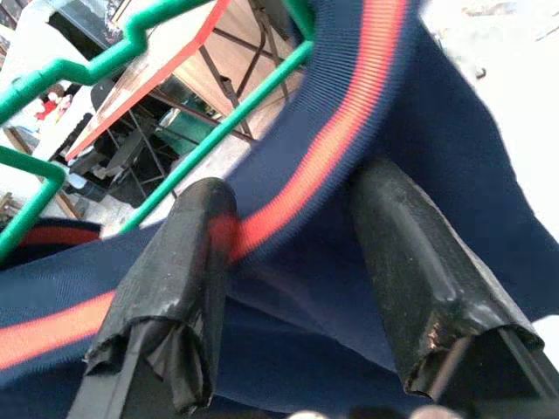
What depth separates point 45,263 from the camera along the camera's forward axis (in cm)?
10.8

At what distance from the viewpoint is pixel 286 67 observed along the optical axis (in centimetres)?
11.5

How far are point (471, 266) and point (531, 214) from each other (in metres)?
0.104

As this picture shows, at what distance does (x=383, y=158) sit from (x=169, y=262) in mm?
57

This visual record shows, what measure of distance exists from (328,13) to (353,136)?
3.6 centimetres

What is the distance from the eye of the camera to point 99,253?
0.349ft

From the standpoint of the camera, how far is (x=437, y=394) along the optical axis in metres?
0.062

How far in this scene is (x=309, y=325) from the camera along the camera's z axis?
4.43 inches

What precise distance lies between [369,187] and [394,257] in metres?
0.019

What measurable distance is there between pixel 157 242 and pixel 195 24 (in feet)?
2.432

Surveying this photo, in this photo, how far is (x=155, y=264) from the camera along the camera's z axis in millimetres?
64

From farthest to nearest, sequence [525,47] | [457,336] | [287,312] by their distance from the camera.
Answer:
[525,47] → [287,312] → [457,336]

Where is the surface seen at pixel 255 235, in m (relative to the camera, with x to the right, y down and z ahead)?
(-0.006, 0.007, 0.090)

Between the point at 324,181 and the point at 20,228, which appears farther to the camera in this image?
the point at 20,228

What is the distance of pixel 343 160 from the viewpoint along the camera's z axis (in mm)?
83

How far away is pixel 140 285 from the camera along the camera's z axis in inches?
2.43

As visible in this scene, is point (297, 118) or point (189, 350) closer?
point (189, 350)

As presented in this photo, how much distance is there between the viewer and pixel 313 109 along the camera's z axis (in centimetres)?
9.4

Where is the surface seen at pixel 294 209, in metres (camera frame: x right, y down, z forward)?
(0.004, 0.001, 0.087)

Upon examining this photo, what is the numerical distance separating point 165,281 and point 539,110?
106.7cm

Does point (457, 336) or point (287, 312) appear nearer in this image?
point (457, 336)

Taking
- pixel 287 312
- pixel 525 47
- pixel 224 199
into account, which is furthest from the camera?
pixel 525 47

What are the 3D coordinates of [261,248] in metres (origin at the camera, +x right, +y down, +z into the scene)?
(-0.004, 0.011, 0.088)
